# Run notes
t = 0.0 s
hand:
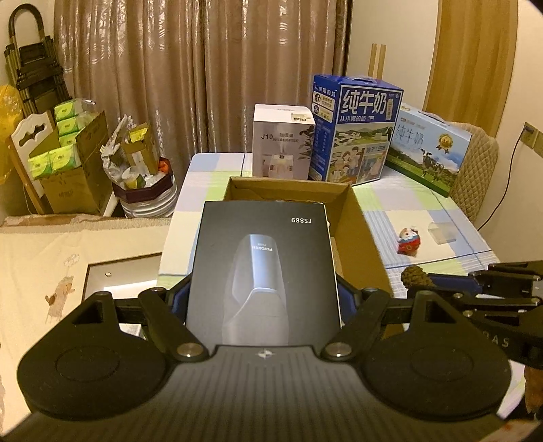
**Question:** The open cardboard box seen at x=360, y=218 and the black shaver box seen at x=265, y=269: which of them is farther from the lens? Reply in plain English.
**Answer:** Between the open cardboard box seen at x=360, y=218 and the black shaver box seen at x=265, y=269, the object deeper in the scene is the open cardboard box.

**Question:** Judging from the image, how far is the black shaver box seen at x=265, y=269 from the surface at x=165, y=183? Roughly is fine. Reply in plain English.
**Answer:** A string stretched from the black shaver box seen at x=265, y=269 to the surface at x=165, y=183 would measure 109 cm.

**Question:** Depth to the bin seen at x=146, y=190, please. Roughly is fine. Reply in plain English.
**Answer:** Looking through the camera, the bin seen at x=146, y=190 is about 102 cm away.

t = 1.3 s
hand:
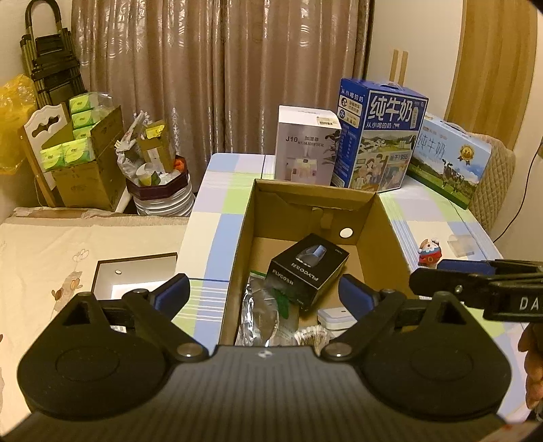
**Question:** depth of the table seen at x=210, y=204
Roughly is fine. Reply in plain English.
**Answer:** The distance between the lens and the table seen at x=210, y=204 is 56 cm.

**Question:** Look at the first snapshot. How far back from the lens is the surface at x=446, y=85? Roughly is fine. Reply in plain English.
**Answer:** Seen from the camera, the surface at x=446, y=85 lies at a depth of 63 cm.

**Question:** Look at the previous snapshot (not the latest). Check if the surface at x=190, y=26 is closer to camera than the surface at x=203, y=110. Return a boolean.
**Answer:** True

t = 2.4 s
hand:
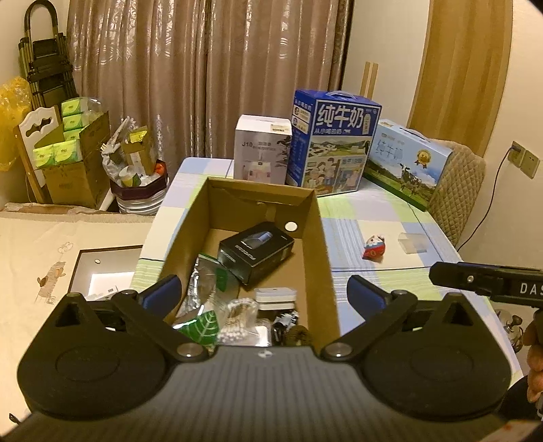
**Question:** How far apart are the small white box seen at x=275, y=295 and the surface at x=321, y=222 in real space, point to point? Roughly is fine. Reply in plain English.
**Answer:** A straight line from the small white box seen at x=275, y=295 to the surface at x=321, y=222 would be 14 cm long.

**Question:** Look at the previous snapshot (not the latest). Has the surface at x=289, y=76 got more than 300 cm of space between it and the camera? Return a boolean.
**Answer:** False

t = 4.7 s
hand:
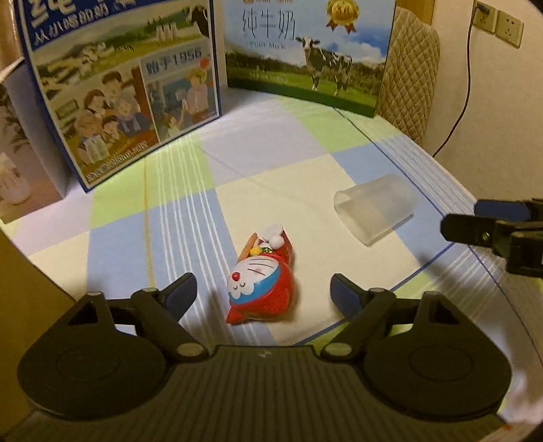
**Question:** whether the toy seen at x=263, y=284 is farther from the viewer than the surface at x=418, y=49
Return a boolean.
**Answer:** False

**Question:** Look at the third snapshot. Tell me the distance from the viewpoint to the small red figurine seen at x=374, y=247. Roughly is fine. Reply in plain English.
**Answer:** The z-distance from the camera to the small red figurine seen at x=374, y=247 is 51 cm.

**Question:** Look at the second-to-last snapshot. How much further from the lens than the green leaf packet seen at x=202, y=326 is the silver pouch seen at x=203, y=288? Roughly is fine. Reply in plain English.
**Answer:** The additional distance from the camera to the silver pouch seen at x=203, y=288, beyond the green leaf packet seen at x=202, y=326, is 7 cm.

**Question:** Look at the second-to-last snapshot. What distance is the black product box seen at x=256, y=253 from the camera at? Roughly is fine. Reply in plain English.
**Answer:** The black product box seen at x=256, y=253 appears at a camera distance of 43 cm.

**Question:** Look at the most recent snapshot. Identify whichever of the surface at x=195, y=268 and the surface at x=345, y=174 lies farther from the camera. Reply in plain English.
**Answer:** Checking the surface at x=195, y=268 against the surface at x=345, y=174, the farther from the camera turns out to be the surface at x=345, y=174.

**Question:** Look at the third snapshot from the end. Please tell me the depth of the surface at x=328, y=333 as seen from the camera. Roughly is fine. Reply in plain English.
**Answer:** Relative to the camera, the surface at x=328, y=333 sits at a depth of 29 cm.

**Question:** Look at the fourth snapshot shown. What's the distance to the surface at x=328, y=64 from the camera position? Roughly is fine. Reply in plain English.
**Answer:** The surface at x=328, y=64 sits 33 cm from the camera.

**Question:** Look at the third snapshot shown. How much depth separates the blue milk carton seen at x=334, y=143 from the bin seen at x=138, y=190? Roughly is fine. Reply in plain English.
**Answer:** With the blue milk carton seen at x=334, y=143 set to zero depth, the bin seen at x=138, y=190 sits at 46 cm.

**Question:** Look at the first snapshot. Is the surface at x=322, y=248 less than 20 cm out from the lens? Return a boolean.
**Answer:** True

